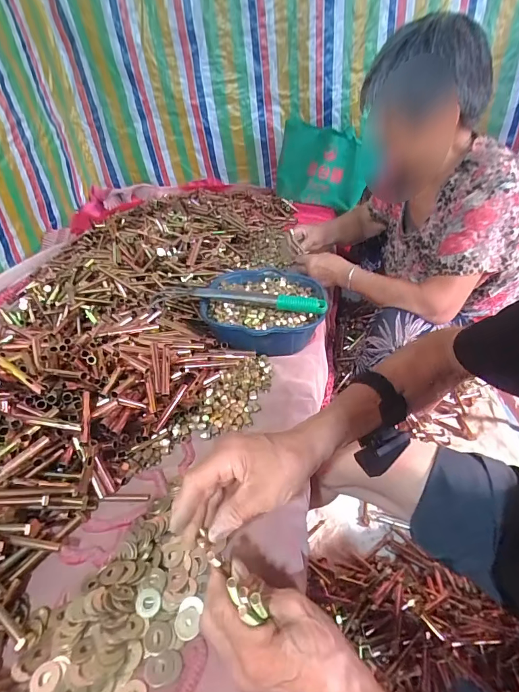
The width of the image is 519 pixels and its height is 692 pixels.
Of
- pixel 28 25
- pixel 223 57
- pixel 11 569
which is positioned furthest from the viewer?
pixel 223 57

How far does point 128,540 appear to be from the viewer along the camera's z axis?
431mm

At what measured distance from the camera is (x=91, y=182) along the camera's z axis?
4.831 ft

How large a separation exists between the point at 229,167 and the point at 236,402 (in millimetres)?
1206

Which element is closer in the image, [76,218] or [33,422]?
[33,422]

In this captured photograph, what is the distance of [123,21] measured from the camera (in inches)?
45.93

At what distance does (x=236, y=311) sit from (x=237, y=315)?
0.012 metres

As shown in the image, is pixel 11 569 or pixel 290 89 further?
pixel 290 89

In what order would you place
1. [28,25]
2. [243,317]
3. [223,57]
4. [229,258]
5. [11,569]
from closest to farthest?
[11,569] → [243,317] → [229,258] → [28,25] → [223,57]

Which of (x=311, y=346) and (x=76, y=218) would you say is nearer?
(x=311, y=346)

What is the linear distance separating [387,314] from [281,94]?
1.019 meters

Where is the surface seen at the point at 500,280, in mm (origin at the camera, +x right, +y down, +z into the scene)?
(514, -141, 814)

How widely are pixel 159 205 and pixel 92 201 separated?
37.7 cm

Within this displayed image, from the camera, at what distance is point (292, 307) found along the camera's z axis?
2.193 feet

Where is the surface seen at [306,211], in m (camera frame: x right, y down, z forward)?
(0.167, -0.479, 1.356)

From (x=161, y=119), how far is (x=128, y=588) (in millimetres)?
1477

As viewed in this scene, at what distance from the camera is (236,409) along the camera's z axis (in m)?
0.586

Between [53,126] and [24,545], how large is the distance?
1.335 metres

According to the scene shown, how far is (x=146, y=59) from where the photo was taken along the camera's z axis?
48.32 inches

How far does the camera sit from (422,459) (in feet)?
1.710

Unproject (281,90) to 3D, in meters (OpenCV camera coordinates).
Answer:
(0.077, -0.892, 1.329)

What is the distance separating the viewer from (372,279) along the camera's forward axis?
801mm

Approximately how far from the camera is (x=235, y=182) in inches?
61.04
